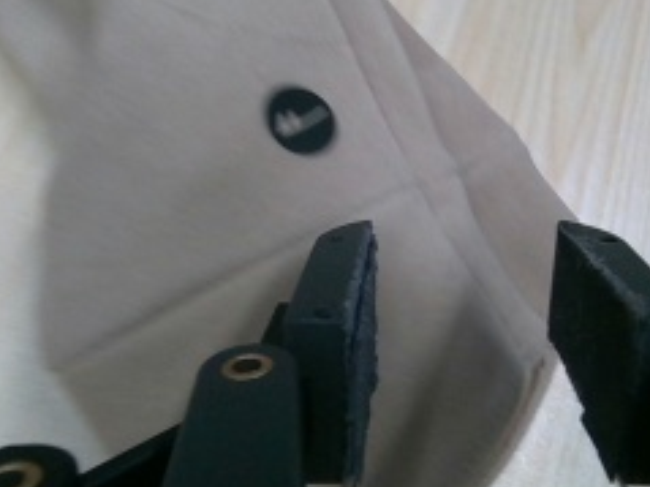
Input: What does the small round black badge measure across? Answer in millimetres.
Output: 16 mm
